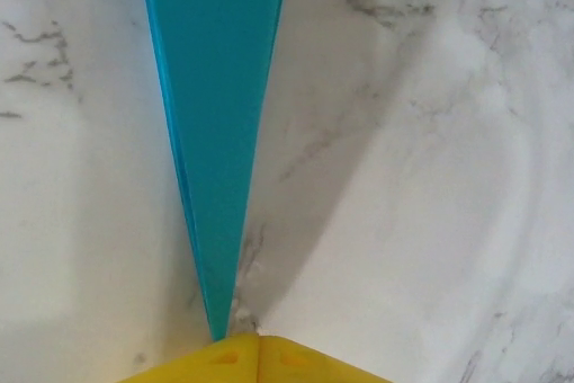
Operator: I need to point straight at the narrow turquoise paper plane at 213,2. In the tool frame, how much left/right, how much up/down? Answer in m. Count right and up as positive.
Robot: -0.008, 0.068
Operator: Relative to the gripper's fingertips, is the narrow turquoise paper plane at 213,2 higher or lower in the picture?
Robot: higher
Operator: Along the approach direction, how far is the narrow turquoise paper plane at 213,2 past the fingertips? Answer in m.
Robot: 0.015
